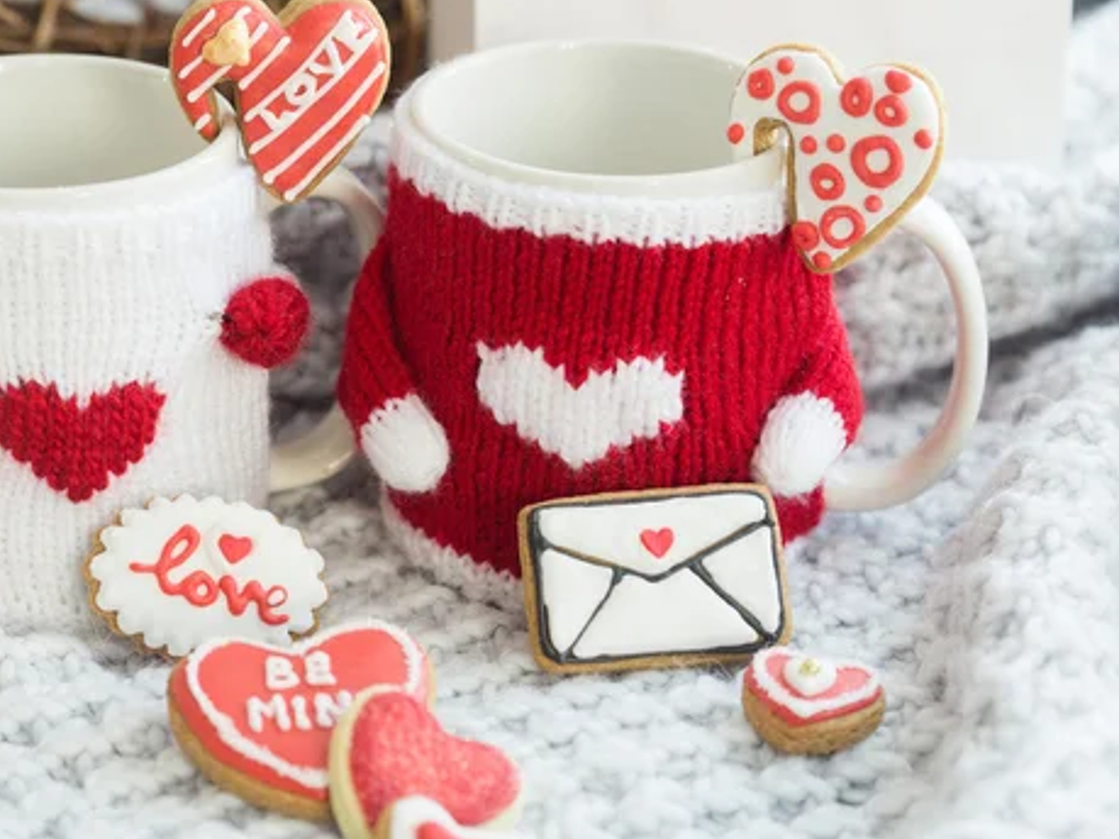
The z-distance from the camera to the heart cookie with sprinkles at column 842, row 145 is 48.9 cm.
The envelope-shaped cookie at column 654, row 579 lies at roughly 50.7 cm from the camera.
How much farther the spot at column 1047, row 284 is than the red knitted heart on cozy at column 76, row 432 from the camera: 8.5 cm.
In camera coordinates, the red glazed heart cookie at column 284, row 708 has a depth of 47.8 cm.
The white mug is at a depth of 50.0 cm.
